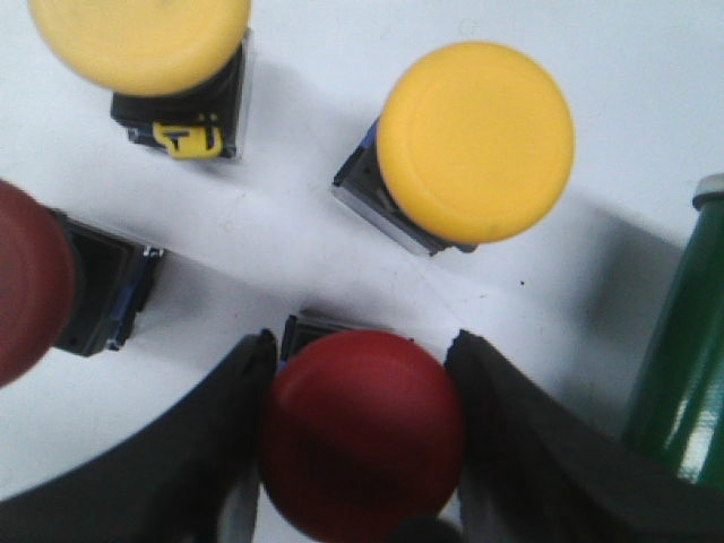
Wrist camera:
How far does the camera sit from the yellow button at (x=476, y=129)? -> It's roughly 10.3 centimeters from the lens.
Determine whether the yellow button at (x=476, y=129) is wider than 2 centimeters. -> yes
